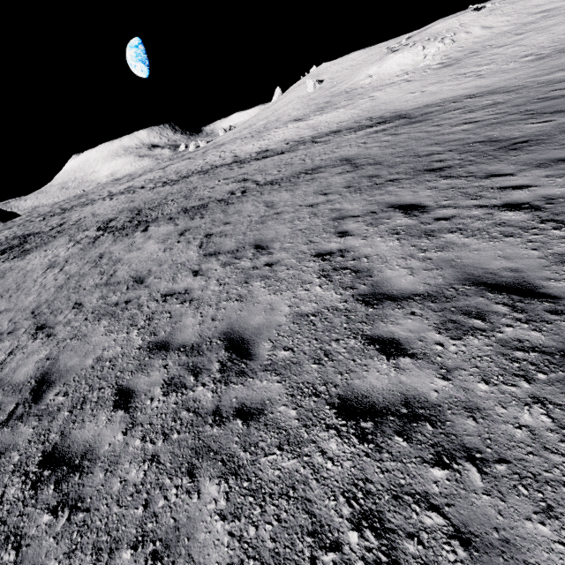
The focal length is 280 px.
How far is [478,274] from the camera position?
4.48 metres

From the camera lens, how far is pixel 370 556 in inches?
81.8

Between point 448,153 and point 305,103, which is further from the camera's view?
point 305,103

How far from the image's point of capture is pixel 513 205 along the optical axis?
5938 mm

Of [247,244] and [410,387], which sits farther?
[247,244]

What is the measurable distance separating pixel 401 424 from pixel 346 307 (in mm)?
2174

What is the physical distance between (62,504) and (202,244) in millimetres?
7976

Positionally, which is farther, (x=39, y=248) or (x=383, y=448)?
(x=39, y=248)

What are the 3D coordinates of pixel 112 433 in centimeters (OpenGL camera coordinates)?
(-235, -209, -390)

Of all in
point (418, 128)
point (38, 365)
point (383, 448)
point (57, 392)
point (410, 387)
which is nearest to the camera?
point (383, 448)

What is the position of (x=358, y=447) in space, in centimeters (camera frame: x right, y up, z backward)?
(75, -161, -276)

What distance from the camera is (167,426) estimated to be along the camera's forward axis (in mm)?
3719

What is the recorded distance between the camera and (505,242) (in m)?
4.95

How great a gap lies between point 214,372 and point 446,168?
952cm

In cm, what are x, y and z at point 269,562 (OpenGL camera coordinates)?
(-10, -221, -222)

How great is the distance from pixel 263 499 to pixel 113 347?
482 centimetres

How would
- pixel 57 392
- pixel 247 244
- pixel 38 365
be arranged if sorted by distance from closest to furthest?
pixel 57 392
pixel 38 365
pixel 247 244

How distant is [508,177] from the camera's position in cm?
720

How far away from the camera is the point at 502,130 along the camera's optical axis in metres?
10.9

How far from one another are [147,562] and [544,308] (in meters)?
5.03

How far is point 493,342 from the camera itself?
131 inches

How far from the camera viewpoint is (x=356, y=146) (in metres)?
17.4

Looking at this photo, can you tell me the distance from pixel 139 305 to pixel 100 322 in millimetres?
1013
